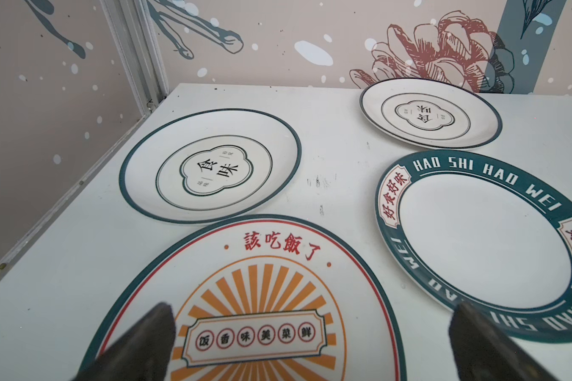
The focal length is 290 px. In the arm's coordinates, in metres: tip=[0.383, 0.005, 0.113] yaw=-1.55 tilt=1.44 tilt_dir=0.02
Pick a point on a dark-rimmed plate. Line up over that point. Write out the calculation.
Dark-rimmed plate: at (496, 247)
Going straight down, the gripper lands: below the picture
Error right in the picture ≈ 0.154 m
Error up in the picture ≈ 0.103 m
Picture right, in the arm's axes = (cos(yaw), sin(yaw)) = (cos(-1.55), sin(-1.55)) = (0.021, -1.000)
Picture up, in the arm's axes = (-sin(yaw), cos(yaw)) = (1.000, 0.021)
Move = error right · picture right + error up · picture up = 0.154 · (0.021, -1.000) + 0.103 · (1.000, 0.021) = (0.106, -0.152) m
New position = tip + move = (0.383, 0.005) + (0.106, -0.152) = (0.489, -0.147) m
Length of the move = √(0.106² + (-0.152)²) = 0.185 m
Lined up to begin with (within 0.02 m)? 0.185 ≥ 0.02, so no
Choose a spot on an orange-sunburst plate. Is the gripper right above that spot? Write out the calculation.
Orange-sunburst plate: at (257, 291)
Going straight down, the gripper lands: below the picture
Error right in the picture ≈ -0.037 m
Error up in the picture ≈ 0.066 m
Picture right, in the arm's axes = (cos(yaw), sin(yaw)) = (cos(-1.55), sin(-1.55)) = (0.021, -1.000)
Picture up, in the arm's axes = (-sin(yaw), cos(yaw)) = (1.000, 0.021)
Move = error right · picture right + error up · picture up = -0.037 · (0.021, -1.000) + 0.066 · (1.000, 0.021) = (0.065, 0.038) m
New position = tip + move = (0.383, 0.005) + (0.065, 0.038) = (0.448, 0.043) m
Length of the move = √(0.065² + 0.038²) = 0.075 m
Lined up (within 0.02 m)? 0.075 ≥ 0.02, so no
